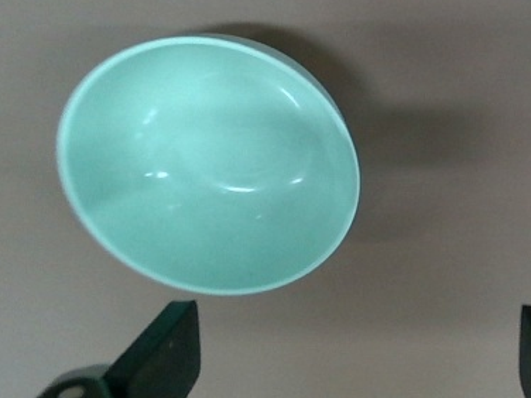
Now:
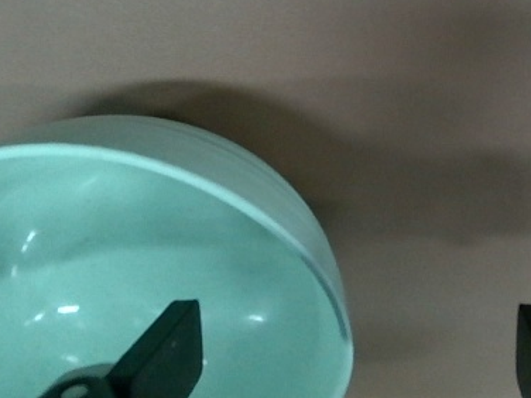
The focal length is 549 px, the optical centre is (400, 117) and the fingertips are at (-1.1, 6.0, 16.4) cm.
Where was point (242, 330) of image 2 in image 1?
[285, 192]
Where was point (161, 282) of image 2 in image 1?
[238, 155]
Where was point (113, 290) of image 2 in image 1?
[205, 158]
